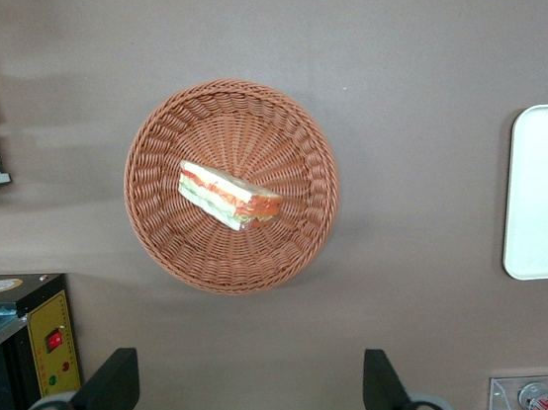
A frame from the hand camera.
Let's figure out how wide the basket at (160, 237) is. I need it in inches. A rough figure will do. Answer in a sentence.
The basket at (160, 237) is roughly 11 inches across.
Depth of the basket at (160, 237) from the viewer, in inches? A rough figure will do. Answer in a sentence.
The range from the camera to the basket at (160, 237) is 22 inches.
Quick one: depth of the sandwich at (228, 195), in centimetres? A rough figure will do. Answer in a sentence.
Relative to the camera, the sandwich at (228, 195) sits at a depth of 47 centimetres.
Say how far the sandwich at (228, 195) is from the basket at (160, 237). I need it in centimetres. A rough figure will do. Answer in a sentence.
A string stretched from the sandwich at (228, 195) to the basket at (160, 237) would measure 15 centimetres.
